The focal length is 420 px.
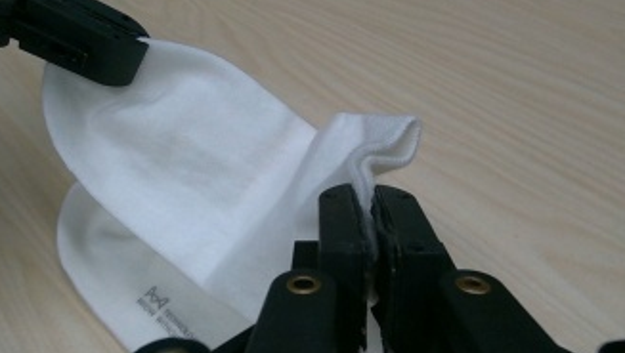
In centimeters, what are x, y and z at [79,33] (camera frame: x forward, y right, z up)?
(15.8, -8.6, 5.3)

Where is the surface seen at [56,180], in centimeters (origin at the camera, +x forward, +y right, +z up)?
(23.6, -14.3, -0.2)

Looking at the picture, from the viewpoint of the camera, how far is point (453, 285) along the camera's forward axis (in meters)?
0.071

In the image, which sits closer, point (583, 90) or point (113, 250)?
point (113, 250)

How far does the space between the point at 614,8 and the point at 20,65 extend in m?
0.426

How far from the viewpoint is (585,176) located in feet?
0.722

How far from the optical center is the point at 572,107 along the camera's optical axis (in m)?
0.249

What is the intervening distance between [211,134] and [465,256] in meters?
0.131

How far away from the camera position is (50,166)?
0.791 feet

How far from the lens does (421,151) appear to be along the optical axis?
234 mm

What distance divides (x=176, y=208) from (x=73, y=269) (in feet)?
0.248

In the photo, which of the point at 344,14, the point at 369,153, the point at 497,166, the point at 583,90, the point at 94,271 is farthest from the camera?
the point at 344,14

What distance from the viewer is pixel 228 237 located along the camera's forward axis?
0.166 metres

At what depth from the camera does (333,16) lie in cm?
30.9

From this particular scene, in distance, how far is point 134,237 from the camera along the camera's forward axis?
0.693 feet

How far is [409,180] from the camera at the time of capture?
0.224 metres

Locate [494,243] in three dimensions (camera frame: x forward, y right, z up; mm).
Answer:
(200, 89, -33)

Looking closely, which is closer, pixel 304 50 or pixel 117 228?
pixel 117 228

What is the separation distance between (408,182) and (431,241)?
147mm

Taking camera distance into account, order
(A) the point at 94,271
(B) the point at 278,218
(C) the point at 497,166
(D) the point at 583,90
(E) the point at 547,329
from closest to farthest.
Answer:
(B) the point at 278,218, (E) the point at 547,329, (A) the point at 94,271, (C) the point at 497,166, (D) the point at 583,90

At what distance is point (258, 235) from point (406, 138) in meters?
0.069

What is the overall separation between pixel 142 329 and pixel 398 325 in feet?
0.483

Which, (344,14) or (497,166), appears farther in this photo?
(344,14)
